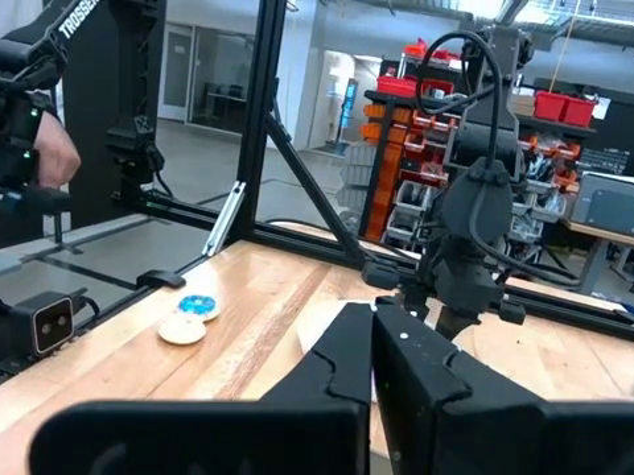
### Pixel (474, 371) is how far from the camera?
66 mm

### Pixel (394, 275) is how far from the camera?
449 mm

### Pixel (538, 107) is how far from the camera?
2022 mm

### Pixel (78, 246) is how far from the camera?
2637 mm

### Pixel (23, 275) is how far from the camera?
2181 mm

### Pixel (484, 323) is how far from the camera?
628 mm

